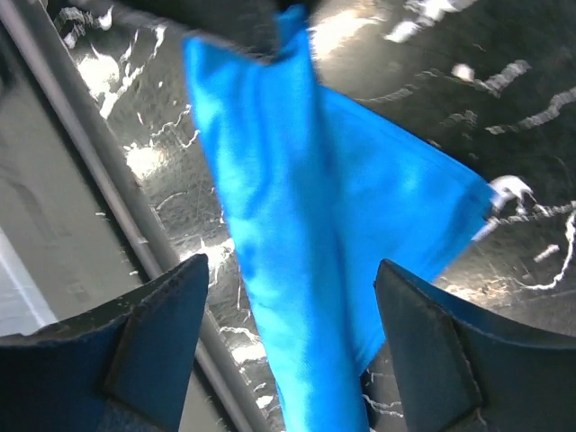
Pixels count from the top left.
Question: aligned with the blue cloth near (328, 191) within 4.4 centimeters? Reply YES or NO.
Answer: YES.

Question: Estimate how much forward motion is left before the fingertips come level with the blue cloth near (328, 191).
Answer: 47 millimeters forward.

